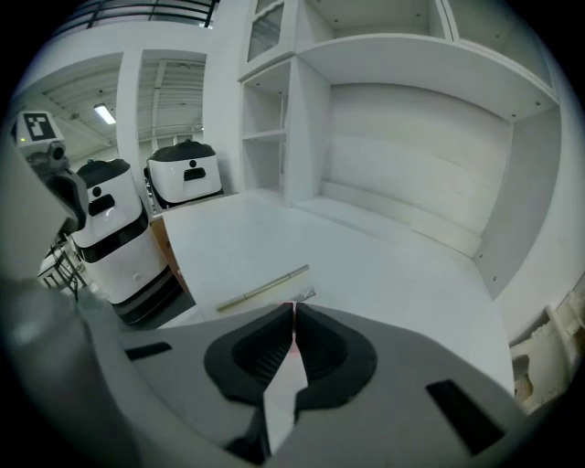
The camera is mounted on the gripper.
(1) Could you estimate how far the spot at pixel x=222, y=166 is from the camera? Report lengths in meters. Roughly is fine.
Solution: 1.18
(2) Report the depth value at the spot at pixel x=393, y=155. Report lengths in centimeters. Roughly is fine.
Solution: 39
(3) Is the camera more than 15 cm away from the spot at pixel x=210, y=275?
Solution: Yep
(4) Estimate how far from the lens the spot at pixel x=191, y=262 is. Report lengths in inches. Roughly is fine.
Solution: 9
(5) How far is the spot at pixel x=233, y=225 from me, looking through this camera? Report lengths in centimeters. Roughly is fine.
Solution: 36
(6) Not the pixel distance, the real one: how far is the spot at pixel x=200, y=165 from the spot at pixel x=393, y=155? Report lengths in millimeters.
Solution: 1162
